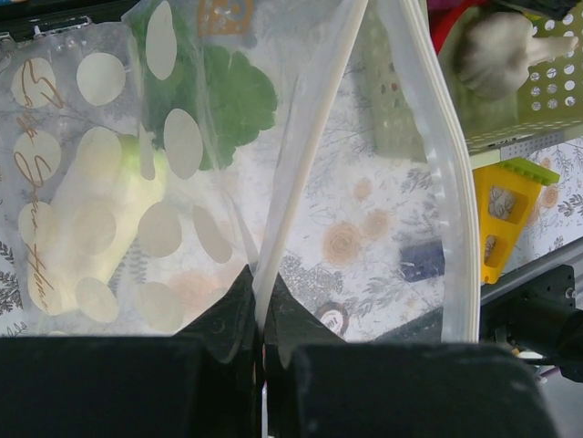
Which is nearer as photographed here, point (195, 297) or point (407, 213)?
point (195, 297)

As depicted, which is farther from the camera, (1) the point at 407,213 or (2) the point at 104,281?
(1) the point at 407,213

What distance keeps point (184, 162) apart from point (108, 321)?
132 mm

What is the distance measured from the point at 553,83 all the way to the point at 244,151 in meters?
0.315

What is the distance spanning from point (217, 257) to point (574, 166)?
0.465 meters

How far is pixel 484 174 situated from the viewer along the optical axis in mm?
424

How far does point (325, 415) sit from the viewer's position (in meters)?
0.031

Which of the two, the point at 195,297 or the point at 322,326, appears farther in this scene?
the point at 195,297

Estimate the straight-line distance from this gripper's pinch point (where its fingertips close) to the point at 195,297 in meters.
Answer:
0.182

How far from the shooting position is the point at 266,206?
330mm

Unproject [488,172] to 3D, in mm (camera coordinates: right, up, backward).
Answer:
(206, 49, -425)

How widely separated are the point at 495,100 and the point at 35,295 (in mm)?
442

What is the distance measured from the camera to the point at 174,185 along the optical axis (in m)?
0.289

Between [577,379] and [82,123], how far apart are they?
0.503 metres

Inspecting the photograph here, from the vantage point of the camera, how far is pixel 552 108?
405mm

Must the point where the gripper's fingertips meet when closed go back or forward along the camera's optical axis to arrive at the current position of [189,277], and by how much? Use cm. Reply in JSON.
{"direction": "forward", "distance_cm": 16.0}

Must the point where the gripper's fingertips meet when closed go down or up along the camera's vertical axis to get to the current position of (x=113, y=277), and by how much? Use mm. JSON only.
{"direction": "down", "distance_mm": 23}

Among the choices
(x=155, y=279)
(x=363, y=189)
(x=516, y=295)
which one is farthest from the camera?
(x=516, y=295)

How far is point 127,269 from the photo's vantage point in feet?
0.937

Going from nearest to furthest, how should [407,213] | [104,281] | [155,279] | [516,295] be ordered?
1. [104,281]
2. [155,279]
3. [407,213]
4. [516,295]

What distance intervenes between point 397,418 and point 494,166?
1.473 feet

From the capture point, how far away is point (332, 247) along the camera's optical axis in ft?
1.198

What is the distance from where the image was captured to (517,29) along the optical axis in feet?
1.233

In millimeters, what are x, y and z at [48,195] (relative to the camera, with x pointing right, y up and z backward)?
(-167, 16, -257)

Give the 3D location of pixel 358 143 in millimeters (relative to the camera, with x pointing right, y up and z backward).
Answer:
(60, 69, -364)

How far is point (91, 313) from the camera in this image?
0.276 metres

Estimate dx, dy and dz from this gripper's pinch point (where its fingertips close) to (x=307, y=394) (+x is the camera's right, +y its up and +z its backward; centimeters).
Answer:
(1.3, 0.6, 11.6)
